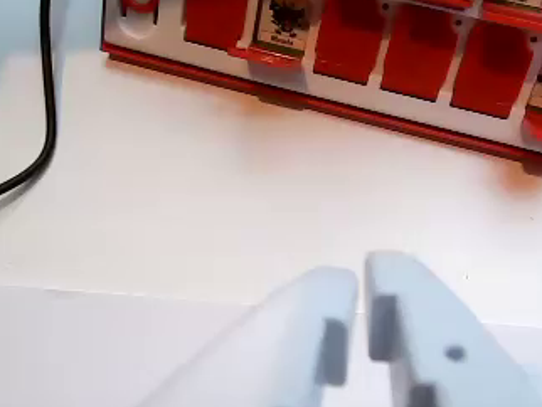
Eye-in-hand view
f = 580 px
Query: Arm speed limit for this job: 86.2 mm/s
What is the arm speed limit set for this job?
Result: The arm speed limit is 86.2 mm/s.
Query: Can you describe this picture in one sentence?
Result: A pale gripper points over a white surface toward a red and white game board with flip-up tiles, with a black cable off to the left.
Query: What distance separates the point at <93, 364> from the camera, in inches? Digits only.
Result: 9.3
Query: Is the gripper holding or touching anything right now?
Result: No, the gripper doesn't appear to be holding or touching anything.
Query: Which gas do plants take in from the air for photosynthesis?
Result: Carbon dioxide
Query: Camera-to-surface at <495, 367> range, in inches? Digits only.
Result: 2.9
